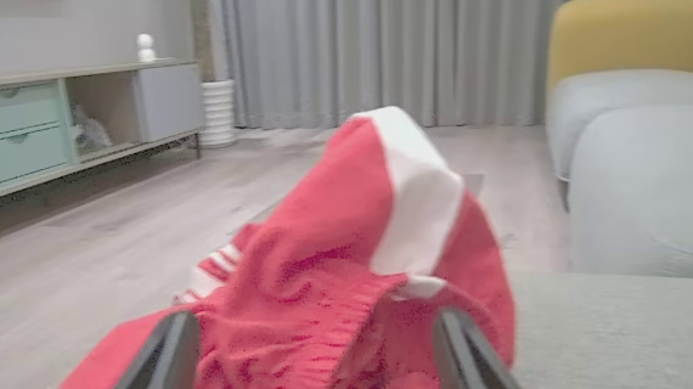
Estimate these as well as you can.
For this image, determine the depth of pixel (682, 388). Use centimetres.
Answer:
30.7 centimetres
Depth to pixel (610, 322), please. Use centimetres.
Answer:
38.5 centimetres
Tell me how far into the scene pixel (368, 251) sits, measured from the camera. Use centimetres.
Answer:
25.7 centimetres
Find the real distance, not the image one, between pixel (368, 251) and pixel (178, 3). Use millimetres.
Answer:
3663 millimetres
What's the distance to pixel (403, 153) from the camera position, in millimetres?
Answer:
265 millimetres
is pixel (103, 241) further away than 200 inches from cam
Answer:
no
